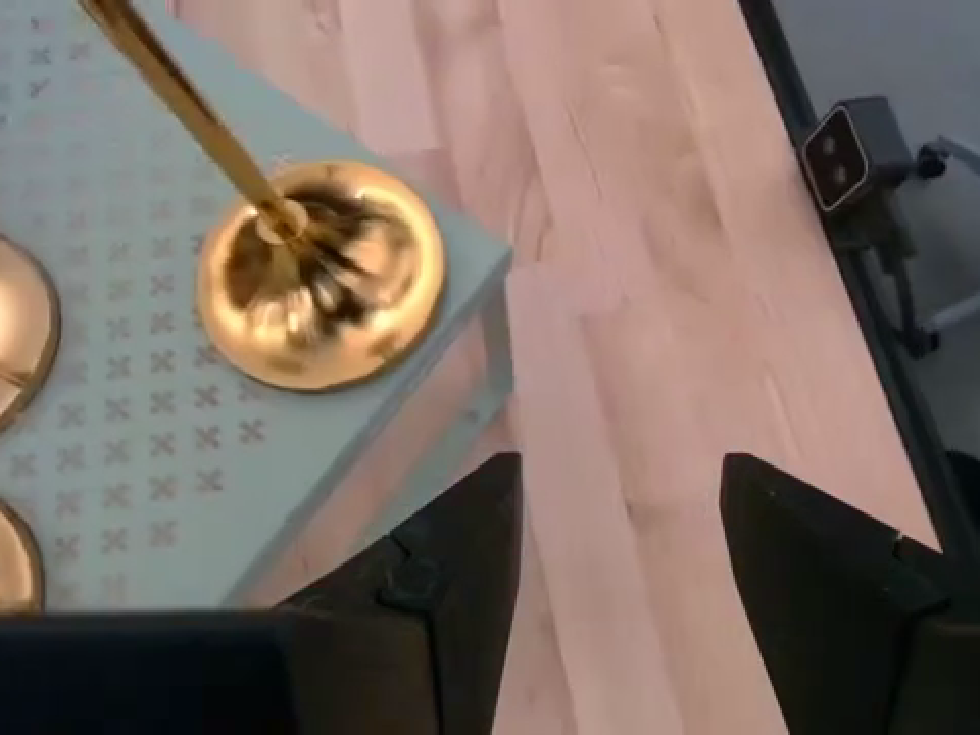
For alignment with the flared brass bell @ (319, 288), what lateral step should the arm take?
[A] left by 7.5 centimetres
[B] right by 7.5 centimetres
[A]
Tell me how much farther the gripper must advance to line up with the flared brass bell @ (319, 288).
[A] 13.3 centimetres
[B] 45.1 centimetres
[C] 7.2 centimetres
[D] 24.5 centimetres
[C]
